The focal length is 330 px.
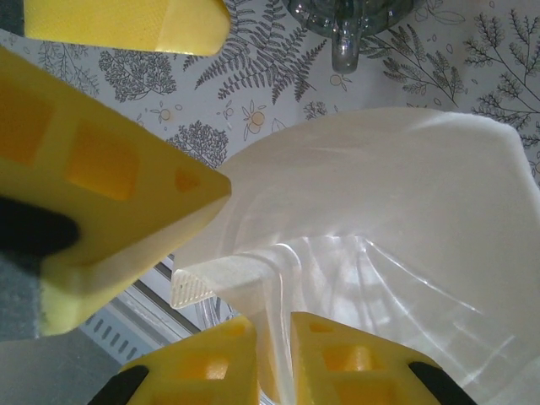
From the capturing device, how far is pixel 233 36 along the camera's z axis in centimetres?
26.1

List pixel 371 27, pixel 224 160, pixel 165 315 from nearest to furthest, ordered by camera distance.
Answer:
1. pixel 371 27
2. pixel 224 160
3. pixel 165 315

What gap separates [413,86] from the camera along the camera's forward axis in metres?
0.240

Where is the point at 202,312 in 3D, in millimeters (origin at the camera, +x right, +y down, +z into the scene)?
(-64, 102, 304)

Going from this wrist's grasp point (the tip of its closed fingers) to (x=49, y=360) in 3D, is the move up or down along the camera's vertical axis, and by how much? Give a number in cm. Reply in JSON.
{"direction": "down", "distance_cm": 13.3}

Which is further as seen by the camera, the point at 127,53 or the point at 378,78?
the point at 127,53

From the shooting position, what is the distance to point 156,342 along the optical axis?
31.8cm

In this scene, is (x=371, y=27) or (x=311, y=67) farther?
(x=311, y=67)

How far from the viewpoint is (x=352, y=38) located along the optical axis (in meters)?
0.177

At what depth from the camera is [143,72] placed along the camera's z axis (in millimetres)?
280

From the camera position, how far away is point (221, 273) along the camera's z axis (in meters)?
0.100

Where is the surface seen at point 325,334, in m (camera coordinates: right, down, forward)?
(0.012, 0.030, 0.075)

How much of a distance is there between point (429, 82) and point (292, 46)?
0.106 m

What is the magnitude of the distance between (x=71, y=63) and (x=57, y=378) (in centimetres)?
32.1

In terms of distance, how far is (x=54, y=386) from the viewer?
351 millimetres

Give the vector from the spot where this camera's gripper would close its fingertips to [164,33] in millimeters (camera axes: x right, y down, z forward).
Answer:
(-35, -89, 10)

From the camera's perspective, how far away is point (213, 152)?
0.912 feet

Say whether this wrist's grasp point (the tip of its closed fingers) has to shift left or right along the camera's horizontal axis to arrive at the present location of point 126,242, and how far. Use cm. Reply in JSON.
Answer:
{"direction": "left", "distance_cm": 2.0}

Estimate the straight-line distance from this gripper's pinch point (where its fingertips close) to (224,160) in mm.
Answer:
202

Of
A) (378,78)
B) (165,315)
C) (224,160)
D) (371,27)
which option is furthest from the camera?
(165,315)

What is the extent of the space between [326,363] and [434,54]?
9.49 inches

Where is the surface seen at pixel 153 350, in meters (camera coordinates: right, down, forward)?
(-0.116, 0.145, 0.319)

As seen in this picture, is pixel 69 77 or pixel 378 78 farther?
pixel 69 77

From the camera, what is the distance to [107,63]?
0.285 meters

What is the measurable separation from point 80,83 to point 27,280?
318 millimetres

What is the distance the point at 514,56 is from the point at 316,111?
140 mm

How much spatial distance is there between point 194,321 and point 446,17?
32.0 cm
